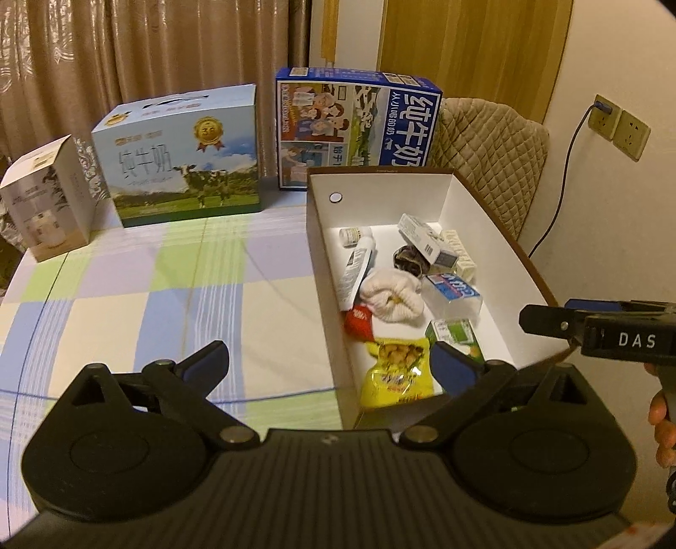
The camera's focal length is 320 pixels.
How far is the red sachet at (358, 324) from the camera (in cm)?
38.9
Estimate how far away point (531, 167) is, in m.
0.673
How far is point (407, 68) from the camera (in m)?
0.513
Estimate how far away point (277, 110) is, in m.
0.475
